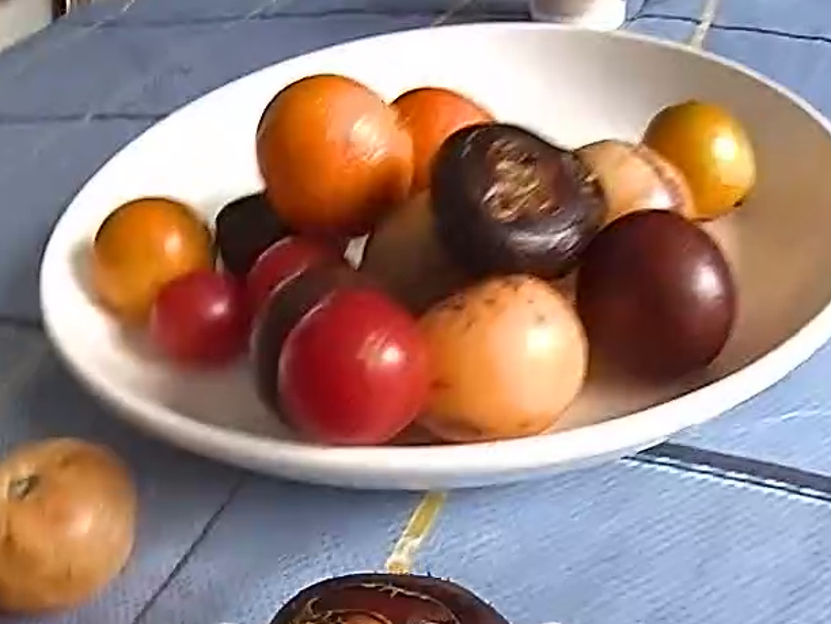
In this photo, the way the red tomato @ (353, 378) must go, left or right, to reach the white bowl @ (797, 244) is right.
In image terms, the vertical direction the white bowl @ (797, 244) must move to reach the red tomato @ (353, 378) is down.
direction to move the dark maroon fruit @ (519, 200) to reach the white bowl @ (797, 244), left or right: right
